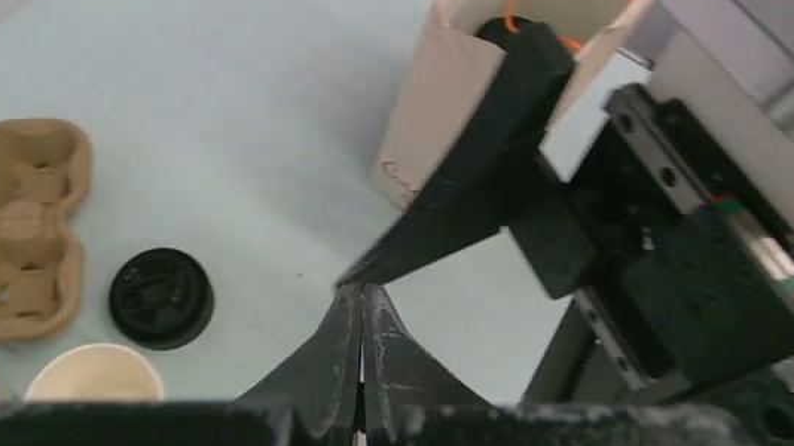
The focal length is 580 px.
Input: Can you estimate how wide the black lid actually is? [cm] Digits only.
Output: 8.7
Input: What is the distance between the camera and the black lid? [cm] Digits only.
Output: 51.0
